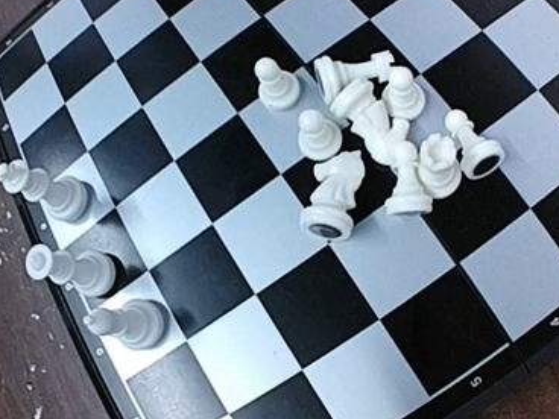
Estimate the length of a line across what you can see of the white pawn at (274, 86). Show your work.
Actual size ≈ 2.0 cm
Edges: (253, 71), (295, 101)
Size in pixels = √((295 - 253)² + (101 - 71)²) = 52 px
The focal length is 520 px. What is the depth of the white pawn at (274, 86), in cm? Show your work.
Depth = focal length × actual size / size in pixels = 520 × 2.0 / 52 = 20.0 cm
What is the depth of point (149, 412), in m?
0.187
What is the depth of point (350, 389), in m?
0.166
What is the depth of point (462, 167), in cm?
16.0
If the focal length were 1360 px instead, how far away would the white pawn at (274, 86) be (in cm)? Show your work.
Depth = focal length × actual size / size in pixels = 1360 × 2.0 / 52 = 52.3 cm
